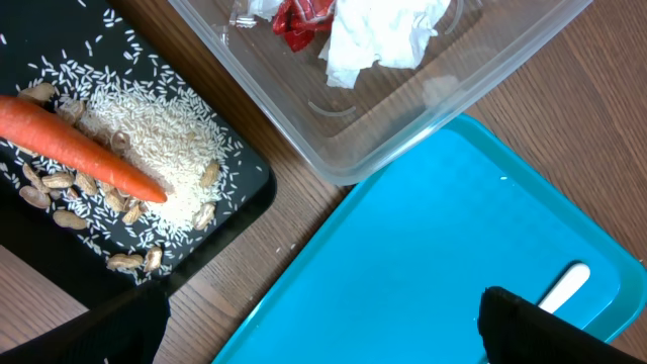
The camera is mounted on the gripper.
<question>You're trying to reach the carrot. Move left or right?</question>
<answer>left</answer>
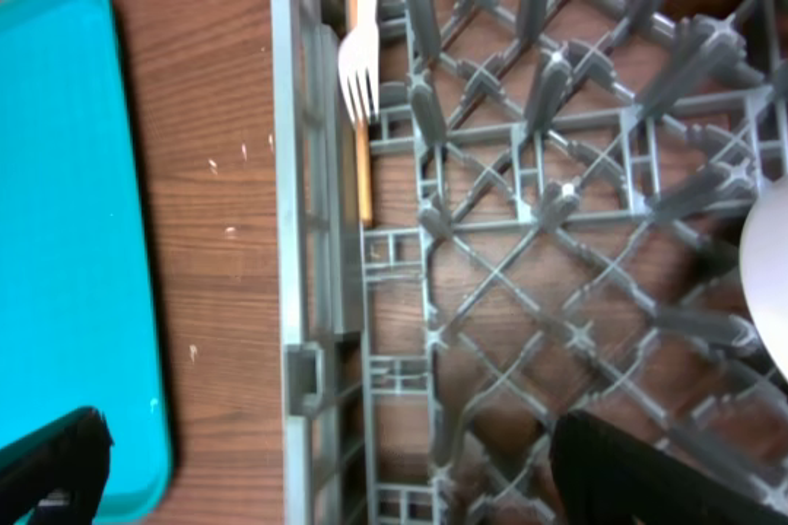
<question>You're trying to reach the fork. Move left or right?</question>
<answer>right</answer>
